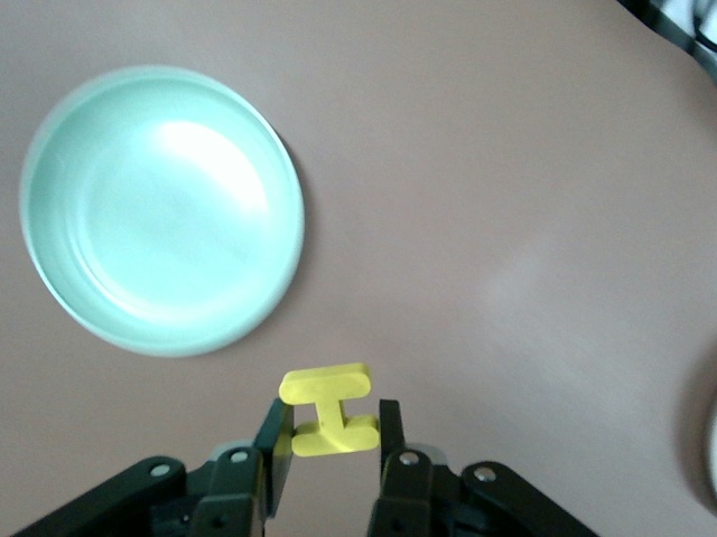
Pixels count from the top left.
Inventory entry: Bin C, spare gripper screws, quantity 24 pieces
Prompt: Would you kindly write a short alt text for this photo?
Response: A black gripper holds a yellow I-shaped piece near a pale mint-green dish on a plain surface.

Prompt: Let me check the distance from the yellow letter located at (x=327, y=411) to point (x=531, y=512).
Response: Around 7.6 centimetres.

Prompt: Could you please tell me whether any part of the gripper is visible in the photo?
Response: Yes, its black fingers are visible at the bottom.

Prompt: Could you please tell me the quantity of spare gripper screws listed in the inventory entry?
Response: 24 pieces

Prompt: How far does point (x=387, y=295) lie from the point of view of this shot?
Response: Around 33.6 centimetres.

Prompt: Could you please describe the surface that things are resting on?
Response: A plain, greyish-beige surface

